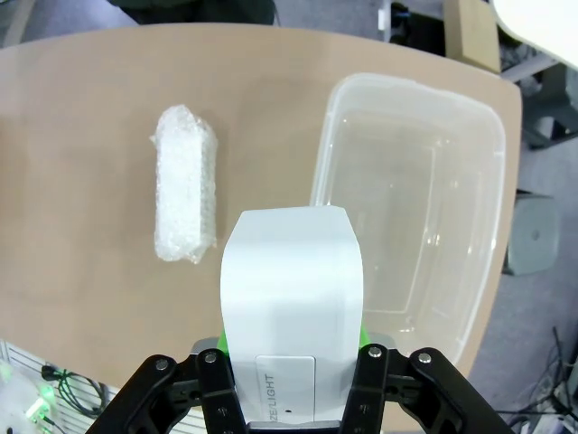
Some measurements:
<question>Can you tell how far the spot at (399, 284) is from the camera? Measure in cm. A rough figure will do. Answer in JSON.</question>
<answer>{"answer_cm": 44}</answer>
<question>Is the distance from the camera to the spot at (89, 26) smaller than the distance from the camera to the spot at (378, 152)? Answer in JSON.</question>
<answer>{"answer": false}</answer>
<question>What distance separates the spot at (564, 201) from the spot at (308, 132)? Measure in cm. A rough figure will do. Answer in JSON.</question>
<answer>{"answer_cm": 165}</answer>
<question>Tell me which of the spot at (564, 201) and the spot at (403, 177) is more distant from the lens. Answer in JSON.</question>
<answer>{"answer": "spot at (564, 201)"}</answer>
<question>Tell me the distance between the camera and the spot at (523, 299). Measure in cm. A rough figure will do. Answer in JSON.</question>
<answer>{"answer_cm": 134}</answer>
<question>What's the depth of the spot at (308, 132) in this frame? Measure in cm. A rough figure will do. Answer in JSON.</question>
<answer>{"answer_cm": 41}</answer>
